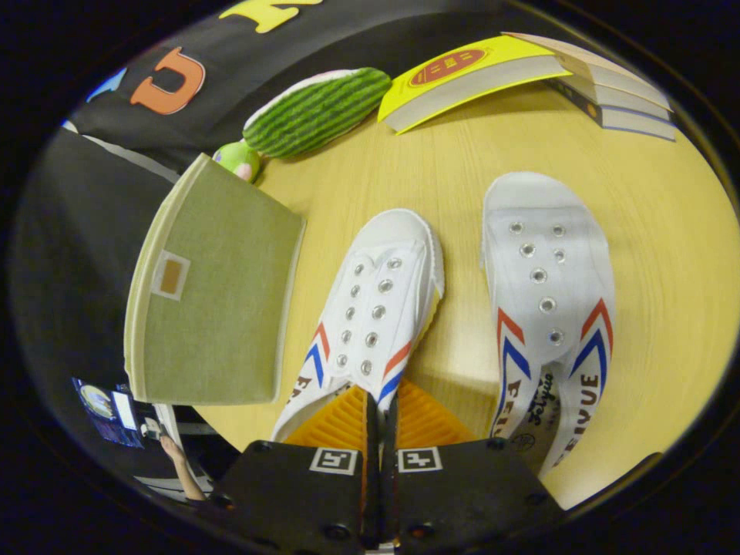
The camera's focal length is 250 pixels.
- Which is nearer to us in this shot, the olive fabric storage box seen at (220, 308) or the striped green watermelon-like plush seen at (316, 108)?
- The olive fabric storage box
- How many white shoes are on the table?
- There are two white shoes on the table.
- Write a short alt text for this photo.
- A gripper reaches toward white sneakers on a wooden table, with a green fabric box, plush toys and books nearby.
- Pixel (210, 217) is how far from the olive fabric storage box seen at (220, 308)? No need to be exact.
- 100 millimetres
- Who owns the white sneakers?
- Can't tell from the photo.
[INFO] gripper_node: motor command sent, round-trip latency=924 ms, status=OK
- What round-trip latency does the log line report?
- The log line reports a round-trip latency of 924 ms.
